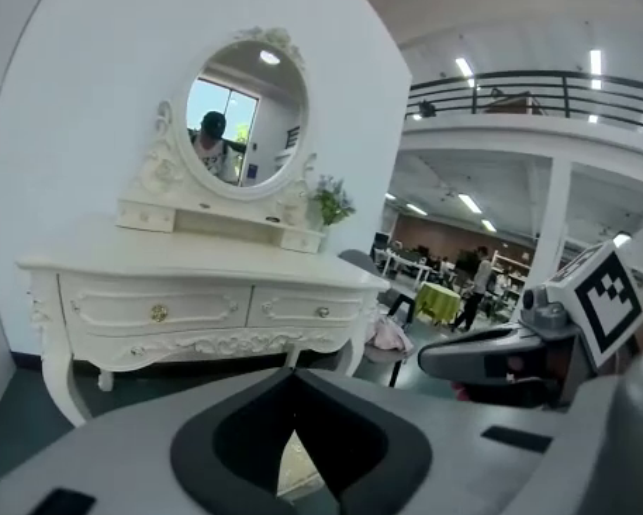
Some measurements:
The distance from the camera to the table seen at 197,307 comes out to 39.6 cm.
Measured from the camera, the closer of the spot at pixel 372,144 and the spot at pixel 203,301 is the spot at pixel 203,301.
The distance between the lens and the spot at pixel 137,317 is 31.2 cm.
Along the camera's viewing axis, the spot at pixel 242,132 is 71.5 cm out.
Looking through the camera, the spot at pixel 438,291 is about 298.3 cm away.
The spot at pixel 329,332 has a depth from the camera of 63.7 cm.
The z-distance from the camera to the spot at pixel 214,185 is 68.1 cm.
